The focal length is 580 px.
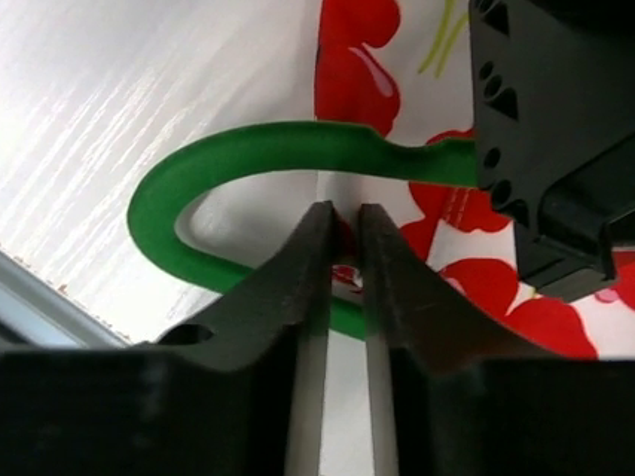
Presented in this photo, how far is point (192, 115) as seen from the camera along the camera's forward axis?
181 mm

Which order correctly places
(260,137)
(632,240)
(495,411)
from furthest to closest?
(260,137) > (632,240) > (495,411)

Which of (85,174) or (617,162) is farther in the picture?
(85,174)

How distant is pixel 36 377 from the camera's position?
0.038m

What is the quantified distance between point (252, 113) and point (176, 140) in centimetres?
2.4

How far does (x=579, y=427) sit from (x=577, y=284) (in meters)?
0.097

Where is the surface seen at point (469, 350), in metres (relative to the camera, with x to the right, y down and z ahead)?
(0.019, 0.014, 0.073)

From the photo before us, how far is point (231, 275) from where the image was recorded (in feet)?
0.576

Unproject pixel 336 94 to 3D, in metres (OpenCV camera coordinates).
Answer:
(0.005, -0.042, 0.175)

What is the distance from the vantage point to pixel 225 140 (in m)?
0.165

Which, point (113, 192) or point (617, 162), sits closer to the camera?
point (617, 162)

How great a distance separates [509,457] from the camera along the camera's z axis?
0.036 m

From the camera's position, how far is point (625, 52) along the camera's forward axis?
0.087 metres

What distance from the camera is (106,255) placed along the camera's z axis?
0.580 ft

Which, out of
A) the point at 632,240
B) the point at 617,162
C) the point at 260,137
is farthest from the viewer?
the point at 260,137

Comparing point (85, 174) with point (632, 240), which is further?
point (85, 174)

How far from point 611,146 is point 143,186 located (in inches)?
4.90

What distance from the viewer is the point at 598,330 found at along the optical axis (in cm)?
17.9

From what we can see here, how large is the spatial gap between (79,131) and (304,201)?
0.071 metres

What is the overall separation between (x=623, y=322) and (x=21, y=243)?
18.3 centimetres

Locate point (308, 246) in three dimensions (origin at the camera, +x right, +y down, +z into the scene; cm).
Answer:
(-0.2, 0.2, 12.5)

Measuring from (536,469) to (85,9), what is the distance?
190 mm

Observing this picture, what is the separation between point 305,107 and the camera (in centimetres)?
18.1
